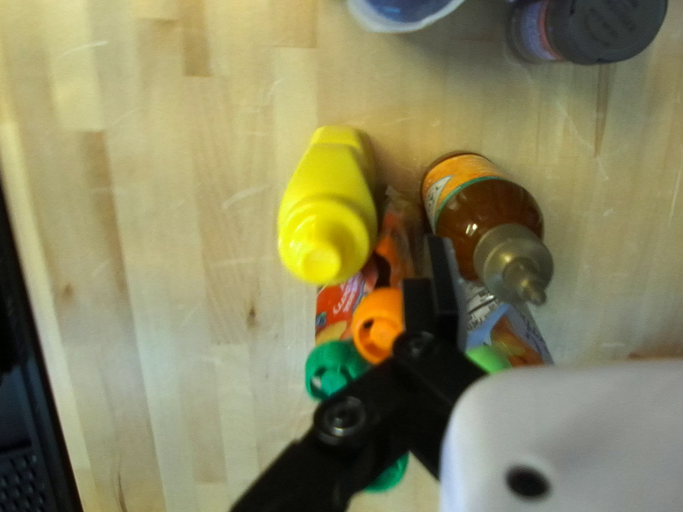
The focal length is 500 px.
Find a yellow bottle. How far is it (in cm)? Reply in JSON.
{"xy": [327, 212], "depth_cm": 21.6}
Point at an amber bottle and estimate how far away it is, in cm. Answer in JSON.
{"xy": [482, 208], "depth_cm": 24.2}
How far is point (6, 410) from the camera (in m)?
0.633
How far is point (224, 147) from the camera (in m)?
0.338
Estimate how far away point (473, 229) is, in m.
0.237
